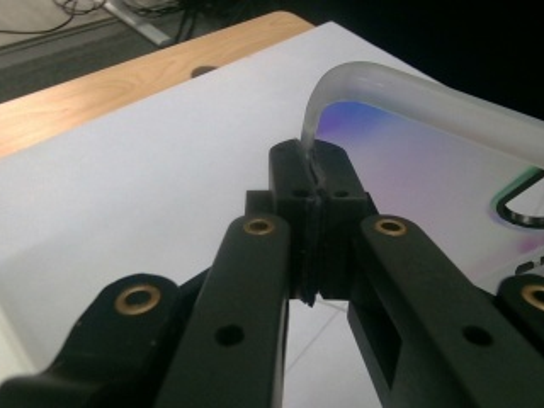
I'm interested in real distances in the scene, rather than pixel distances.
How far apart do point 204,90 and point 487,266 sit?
1.157 feet

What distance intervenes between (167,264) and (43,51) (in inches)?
64.64

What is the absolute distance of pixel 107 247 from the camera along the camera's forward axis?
28.9 centimetres

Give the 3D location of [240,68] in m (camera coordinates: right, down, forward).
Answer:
(-0.040, -0.173, 0.473)

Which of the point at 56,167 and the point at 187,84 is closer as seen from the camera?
the point at 56,167

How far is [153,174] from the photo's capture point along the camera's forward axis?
0.343 meters

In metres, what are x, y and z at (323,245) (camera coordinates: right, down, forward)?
(0.013, 0.010, 0.090)

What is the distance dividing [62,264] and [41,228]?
39mm

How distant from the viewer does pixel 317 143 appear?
123 mm

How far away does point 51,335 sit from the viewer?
24.1 centimetres

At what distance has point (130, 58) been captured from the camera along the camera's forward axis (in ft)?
5.200

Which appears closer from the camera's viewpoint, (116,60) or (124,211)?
(124,211)

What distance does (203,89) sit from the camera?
0.435 meters

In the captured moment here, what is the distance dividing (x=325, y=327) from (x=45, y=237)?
0.225 metres

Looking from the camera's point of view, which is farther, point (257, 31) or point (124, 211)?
point (257, 31)

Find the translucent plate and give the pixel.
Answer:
(463, 160)

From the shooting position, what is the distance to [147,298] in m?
0.064

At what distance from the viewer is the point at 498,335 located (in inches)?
2.06
